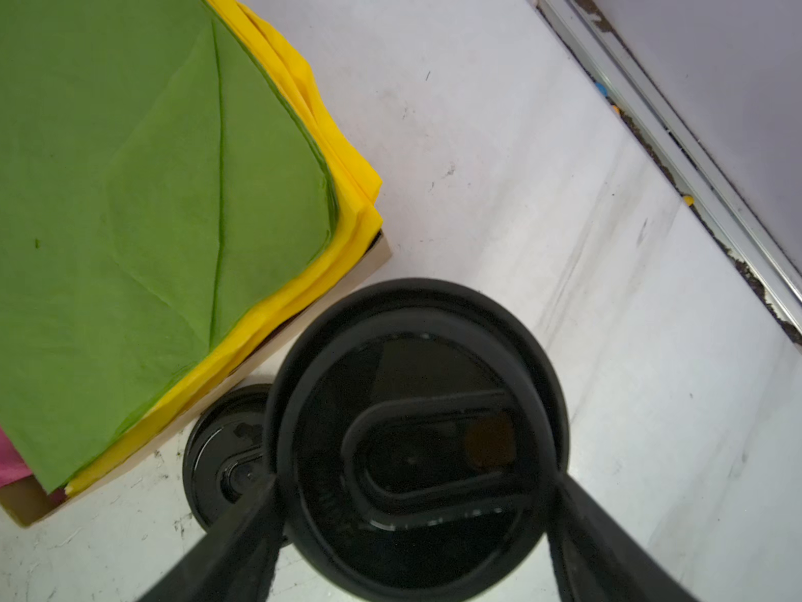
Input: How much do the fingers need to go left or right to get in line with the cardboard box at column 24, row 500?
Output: Left by 0.178 m
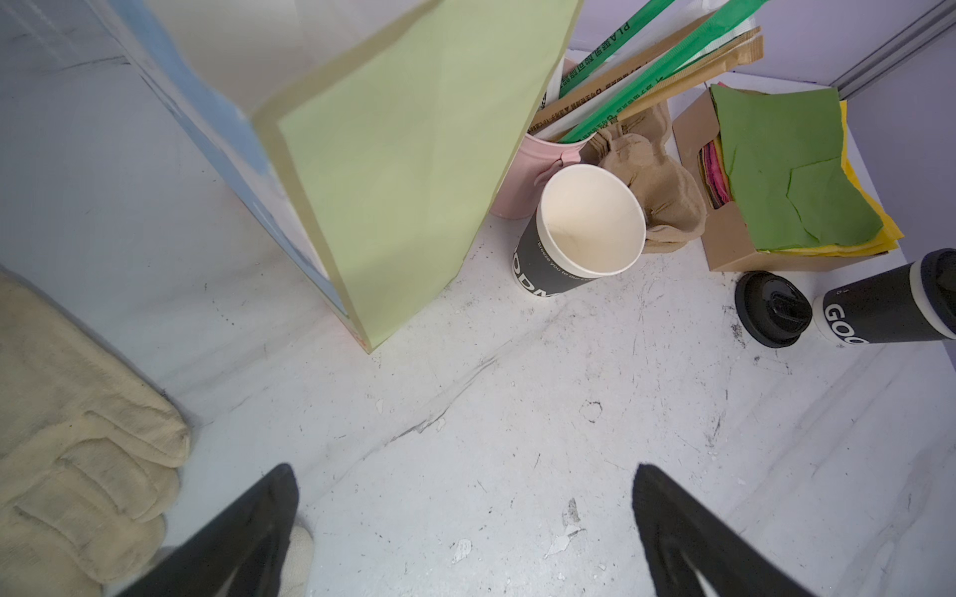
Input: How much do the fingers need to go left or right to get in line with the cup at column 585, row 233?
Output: Right by 0.117 m
